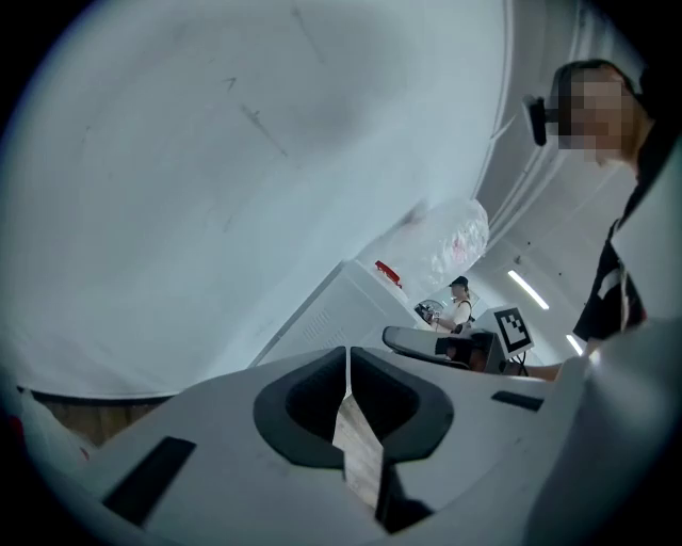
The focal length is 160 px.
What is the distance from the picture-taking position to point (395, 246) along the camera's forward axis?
1.748ft

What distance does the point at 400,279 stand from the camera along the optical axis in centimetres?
49.8

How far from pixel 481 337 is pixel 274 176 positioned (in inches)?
13.43

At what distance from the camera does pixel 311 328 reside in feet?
1.56

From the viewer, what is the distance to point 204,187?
151 mm

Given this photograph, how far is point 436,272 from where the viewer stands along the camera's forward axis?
1.548 ft

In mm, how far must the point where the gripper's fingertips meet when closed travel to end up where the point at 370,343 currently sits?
325

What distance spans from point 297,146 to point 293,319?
1.541 feet

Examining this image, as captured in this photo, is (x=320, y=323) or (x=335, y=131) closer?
(x=335, y=131)

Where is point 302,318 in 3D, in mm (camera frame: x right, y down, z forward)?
(-130, 146, 497)

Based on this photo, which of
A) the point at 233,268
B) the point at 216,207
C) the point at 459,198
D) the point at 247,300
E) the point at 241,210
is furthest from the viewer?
the point at 459,198

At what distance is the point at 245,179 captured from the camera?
183 mm

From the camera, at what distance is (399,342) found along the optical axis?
0.17m

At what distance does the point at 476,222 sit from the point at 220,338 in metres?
0.89

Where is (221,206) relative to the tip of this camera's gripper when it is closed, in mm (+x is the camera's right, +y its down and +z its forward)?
(-176, -145, 73)

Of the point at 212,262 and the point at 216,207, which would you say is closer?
the point at 216,207

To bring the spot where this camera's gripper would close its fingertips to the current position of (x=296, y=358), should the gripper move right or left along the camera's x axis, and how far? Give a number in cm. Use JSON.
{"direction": "left", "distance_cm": 3.5}

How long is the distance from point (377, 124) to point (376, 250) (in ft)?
1.23

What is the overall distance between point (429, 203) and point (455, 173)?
25.5 centimetres

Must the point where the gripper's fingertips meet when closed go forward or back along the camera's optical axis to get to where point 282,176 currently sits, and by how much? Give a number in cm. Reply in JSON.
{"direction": "forward", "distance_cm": 10.7}

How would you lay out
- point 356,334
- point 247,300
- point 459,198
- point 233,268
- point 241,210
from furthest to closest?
point 459,198, point 356,334, point 247,300, point 233,268, point 241,210

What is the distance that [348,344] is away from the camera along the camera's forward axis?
420 millimetres

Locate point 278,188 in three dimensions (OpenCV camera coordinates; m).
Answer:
(-0.100, -0.132, 0.225)

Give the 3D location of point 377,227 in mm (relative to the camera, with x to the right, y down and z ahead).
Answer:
(114, -147, 509)

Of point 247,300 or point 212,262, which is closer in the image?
point 212,262

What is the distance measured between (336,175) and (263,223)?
16.0cm

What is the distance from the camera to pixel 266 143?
0.17 meters
